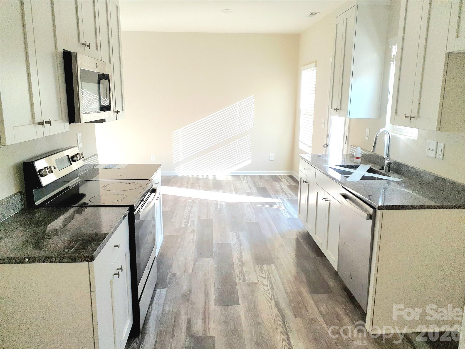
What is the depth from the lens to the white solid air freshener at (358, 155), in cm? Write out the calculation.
Edge pixels: (357, 146), (357, 163)
Actual size across the line of sight ≈ 17.3 cm
Apparent size = 163 − 146 = 17 px
Focal length ≈ 360 px
Depth = focal length × actual size / apparent size = 360 × 17.3 / 17 = 366.4 cm
